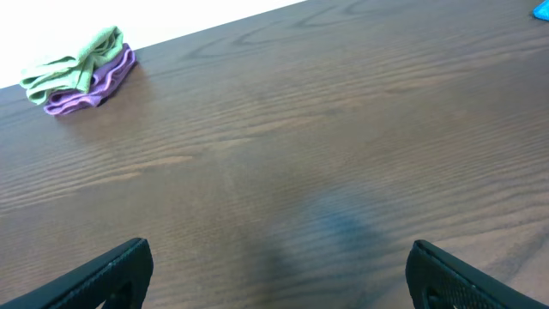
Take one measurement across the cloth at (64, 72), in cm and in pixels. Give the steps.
True span ≈ 16.7 cm
Edges: (27, 95), (123, 38)
Apparent span = √((123 − 27)² + (95 − 38)²) = 112 px
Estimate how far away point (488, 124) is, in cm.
27.4
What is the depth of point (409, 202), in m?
0.234
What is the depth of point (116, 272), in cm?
7.6
